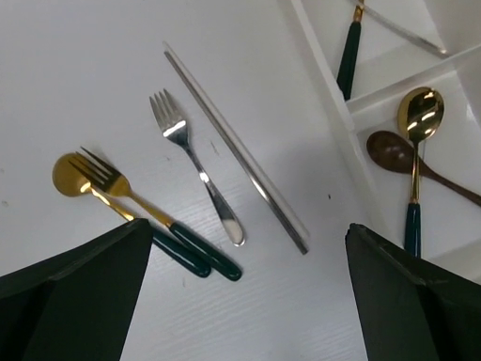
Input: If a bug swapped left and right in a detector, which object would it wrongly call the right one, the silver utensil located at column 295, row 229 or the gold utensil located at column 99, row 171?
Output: The gold utensil
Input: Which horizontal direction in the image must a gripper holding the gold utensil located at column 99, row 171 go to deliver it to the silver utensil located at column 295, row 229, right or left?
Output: Right
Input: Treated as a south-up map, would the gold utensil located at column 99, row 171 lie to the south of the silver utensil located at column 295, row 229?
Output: Yes
